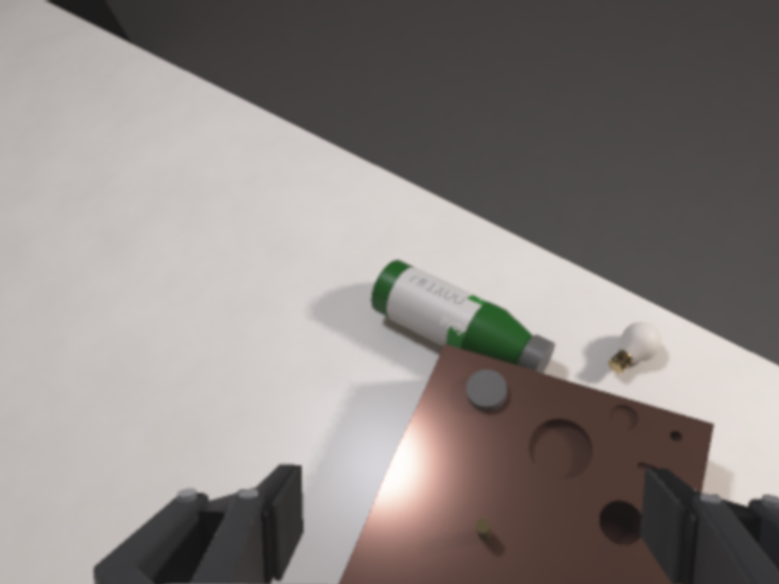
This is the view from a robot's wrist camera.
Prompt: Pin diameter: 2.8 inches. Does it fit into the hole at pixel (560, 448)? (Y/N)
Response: N.

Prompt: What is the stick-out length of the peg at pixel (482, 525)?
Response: ~0.8 inches.

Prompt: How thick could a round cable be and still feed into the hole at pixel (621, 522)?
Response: ~0.9 inches.

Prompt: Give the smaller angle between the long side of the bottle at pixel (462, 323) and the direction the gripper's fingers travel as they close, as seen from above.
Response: ~33 degrees.

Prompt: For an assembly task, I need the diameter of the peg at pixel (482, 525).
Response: ~0.3 inches.

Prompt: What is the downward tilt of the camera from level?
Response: ~54 degrees.

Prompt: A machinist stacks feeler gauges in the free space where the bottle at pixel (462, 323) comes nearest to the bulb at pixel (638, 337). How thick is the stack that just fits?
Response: ~1.4 inches.

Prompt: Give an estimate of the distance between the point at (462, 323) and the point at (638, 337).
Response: ~4.6 inches.

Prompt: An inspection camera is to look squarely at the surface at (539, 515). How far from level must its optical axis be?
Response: ~90 degrees.

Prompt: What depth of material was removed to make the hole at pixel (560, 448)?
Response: ~0.3 inches.

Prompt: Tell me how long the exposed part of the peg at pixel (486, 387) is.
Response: ~0.3 inches.

